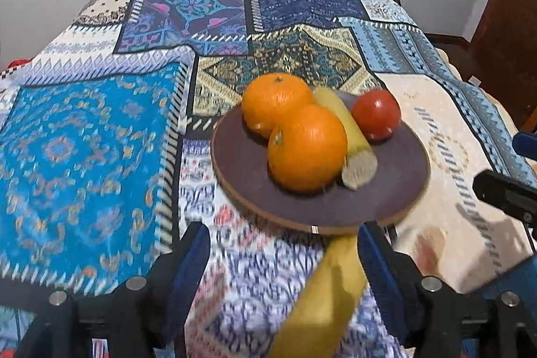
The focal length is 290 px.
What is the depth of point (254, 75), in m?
0.35
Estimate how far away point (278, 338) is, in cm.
14.0
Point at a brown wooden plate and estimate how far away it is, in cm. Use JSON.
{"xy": [335, 211], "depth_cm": 20.4}
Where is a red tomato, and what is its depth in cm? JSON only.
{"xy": [376, 112], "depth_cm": 25.2}
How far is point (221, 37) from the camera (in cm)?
38.7
